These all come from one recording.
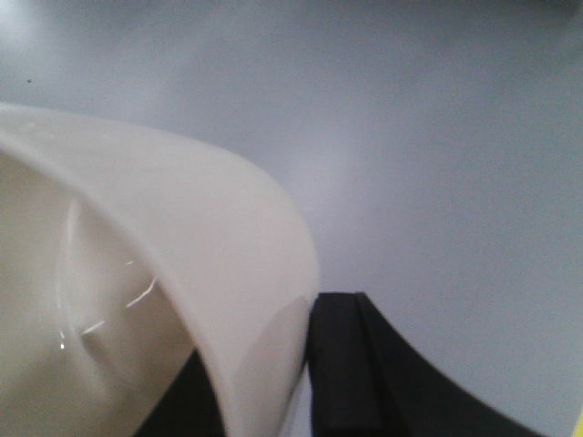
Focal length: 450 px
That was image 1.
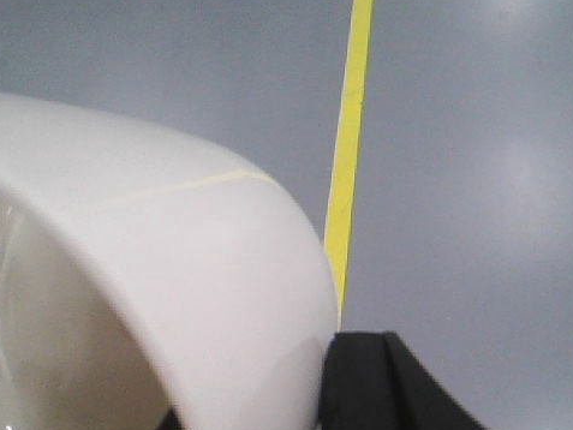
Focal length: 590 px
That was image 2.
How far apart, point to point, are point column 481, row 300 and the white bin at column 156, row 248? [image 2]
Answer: 1154 mm.
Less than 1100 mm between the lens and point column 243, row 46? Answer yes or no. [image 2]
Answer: No.
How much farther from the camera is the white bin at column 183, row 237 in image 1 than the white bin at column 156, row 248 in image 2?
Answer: 46 mm.
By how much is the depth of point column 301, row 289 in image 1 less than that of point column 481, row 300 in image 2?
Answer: 1047 mm.
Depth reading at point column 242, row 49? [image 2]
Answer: 1586 mm.
